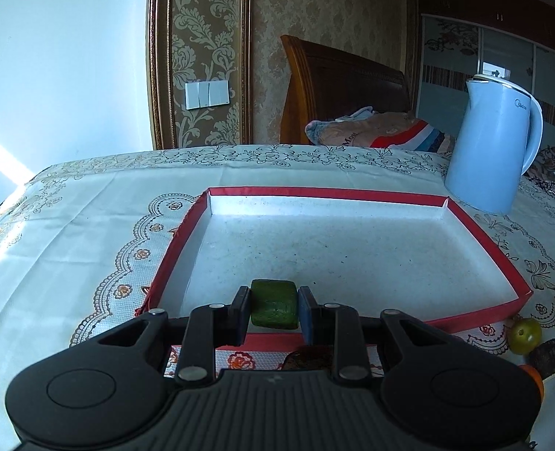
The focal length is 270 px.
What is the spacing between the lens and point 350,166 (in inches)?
19.27

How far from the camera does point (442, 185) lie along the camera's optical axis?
452 millimetres

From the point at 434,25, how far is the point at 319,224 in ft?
12.526

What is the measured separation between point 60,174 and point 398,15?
112.39 inches

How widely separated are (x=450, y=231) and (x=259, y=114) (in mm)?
981

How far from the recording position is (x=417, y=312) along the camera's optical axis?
0.655 ft

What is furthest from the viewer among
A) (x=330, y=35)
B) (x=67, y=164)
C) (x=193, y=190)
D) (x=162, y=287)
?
(x=330, y=35)

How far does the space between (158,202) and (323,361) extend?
29.6 cm

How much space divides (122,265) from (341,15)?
68.18 inches

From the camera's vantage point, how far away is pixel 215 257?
0.254 m

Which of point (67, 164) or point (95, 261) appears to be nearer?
point (95, 261)

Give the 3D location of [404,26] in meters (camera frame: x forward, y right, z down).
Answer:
(1.955, 1.254, -1.959)

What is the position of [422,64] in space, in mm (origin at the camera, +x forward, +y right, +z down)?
(2727, 1878, -2081)

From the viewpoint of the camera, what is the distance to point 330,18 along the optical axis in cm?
119.8

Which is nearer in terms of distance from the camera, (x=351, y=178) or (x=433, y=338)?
(x=433, y=338)

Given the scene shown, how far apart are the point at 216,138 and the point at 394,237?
0.801 metres

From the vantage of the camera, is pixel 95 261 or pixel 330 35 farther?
pixel 330 35

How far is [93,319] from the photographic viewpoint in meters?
0.179

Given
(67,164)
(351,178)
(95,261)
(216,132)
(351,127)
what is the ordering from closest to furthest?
(95,261) < (351,178) < (67,164) < (216,132) < (351,127)

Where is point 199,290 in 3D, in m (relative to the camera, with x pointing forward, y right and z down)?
(0.216, -0.065, 0.054)

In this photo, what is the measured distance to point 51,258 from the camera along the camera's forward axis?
0.231 metres

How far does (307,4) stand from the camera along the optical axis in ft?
3.410

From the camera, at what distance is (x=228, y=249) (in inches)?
10.43
